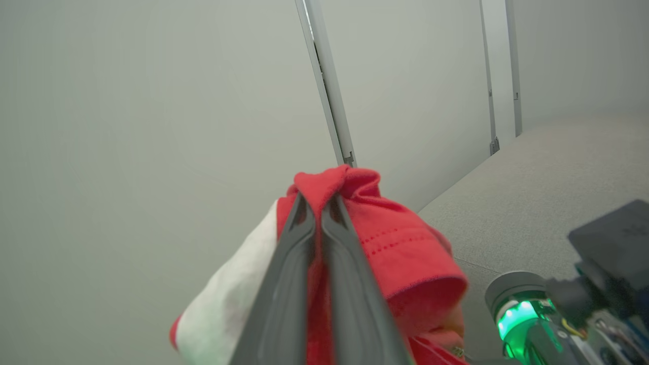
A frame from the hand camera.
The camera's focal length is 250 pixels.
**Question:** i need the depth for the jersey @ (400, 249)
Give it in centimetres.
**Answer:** approx. 7.5cm

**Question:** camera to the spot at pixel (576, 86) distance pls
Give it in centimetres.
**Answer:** approx. 101.3cm

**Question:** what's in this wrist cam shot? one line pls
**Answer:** A dark two-fingered gripper is pinching a bunched-up red and white piece of fabric in front of pale grey panels.

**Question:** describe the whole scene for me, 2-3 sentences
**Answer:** Dark gripper fingers hold a crumpled red and white cloth near the middle of the view. Behind it are plain pale panels with metallic strips and a grey surface off to the right. At the lower right there's some robot-like hardware with a glowing green light.

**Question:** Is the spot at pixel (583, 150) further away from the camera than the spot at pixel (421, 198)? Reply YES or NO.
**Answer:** NO

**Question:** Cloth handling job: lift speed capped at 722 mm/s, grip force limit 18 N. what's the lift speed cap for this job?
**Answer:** The lift speed cap is 722 mm/s.

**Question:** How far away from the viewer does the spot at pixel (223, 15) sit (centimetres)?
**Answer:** approx. 54.7cm

